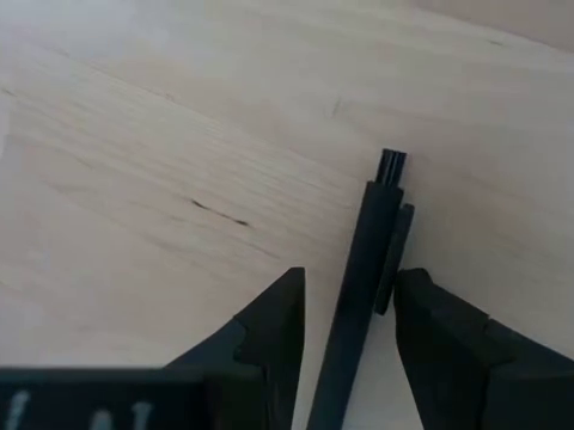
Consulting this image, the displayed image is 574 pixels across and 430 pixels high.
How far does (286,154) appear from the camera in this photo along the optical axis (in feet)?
0.36

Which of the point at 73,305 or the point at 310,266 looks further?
the point at 73,305

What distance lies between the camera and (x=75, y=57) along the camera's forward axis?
0.13 m

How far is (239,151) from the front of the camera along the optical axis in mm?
115

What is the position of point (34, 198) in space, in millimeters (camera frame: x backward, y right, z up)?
(-148, -91, 6)

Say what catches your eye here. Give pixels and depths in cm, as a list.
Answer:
- black pen (362, 269): 10.1 cm

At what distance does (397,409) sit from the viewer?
106mm

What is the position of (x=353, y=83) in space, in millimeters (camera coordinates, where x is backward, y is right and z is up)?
(-101, 18, 35)

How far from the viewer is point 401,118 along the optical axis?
0.321ft

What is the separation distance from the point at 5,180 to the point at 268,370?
0.483 feet

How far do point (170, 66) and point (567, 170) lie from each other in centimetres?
11.3

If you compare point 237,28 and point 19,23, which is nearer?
point 237,28

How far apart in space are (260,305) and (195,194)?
5.7cm

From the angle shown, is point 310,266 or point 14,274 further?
point 14,274

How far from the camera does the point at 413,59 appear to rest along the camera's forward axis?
9.5cm

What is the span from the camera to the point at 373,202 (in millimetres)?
99

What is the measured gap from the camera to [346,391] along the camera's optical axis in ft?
0.35

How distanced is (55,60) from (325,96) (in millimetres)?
97
